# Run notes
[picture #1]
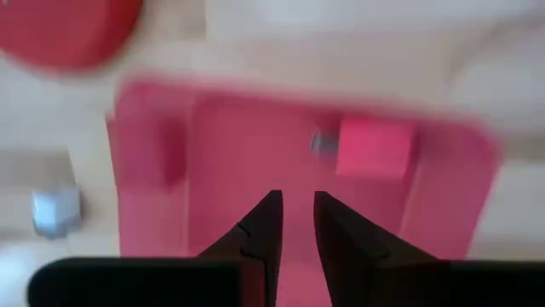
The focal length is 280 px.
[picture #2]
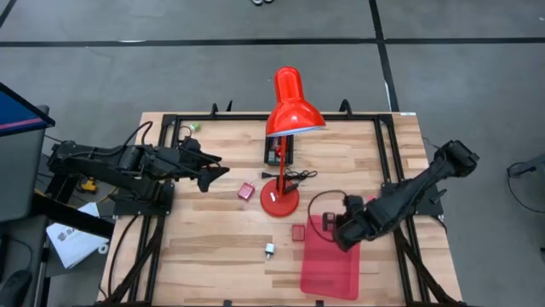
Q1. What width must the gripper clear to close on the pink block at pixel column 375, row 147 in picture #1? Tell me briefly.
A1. Looks like 3.9 centimetres.

